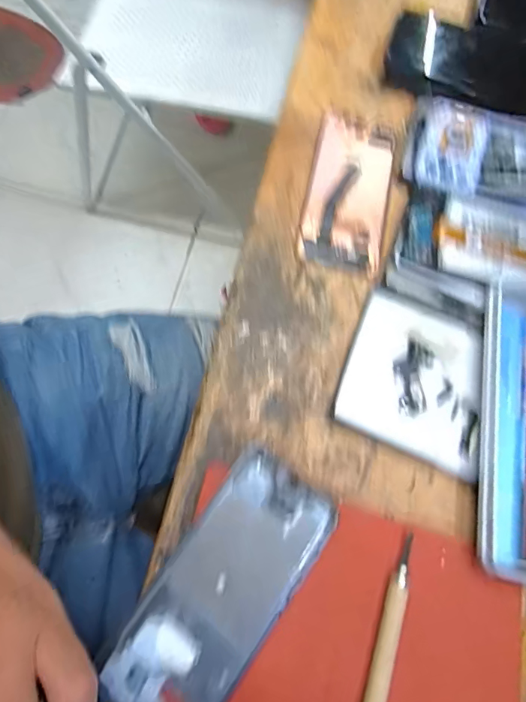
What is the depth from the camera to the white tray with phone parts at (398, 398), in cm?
30.9
